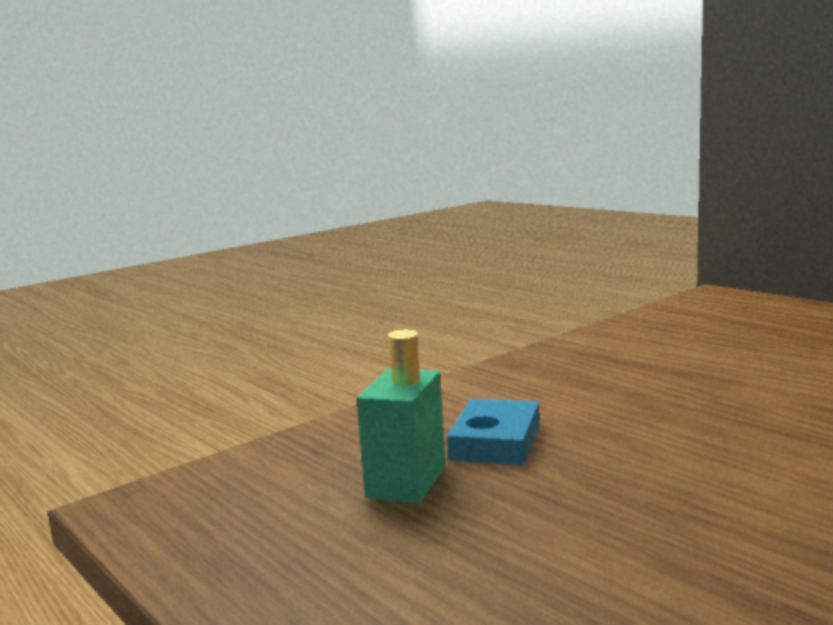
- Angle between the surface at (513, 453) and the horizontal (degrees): 90°
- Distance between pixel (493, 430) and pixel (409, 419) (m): 0.103 meters
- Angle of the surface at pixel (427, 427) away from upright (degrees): 0°
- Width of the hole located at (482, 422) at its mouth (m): 0.027 meters
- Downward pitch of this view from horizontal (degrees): 15°
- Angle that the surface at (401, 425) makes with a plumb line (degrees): 0°
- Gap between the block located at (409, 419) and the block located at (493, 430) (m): 0.008 meters
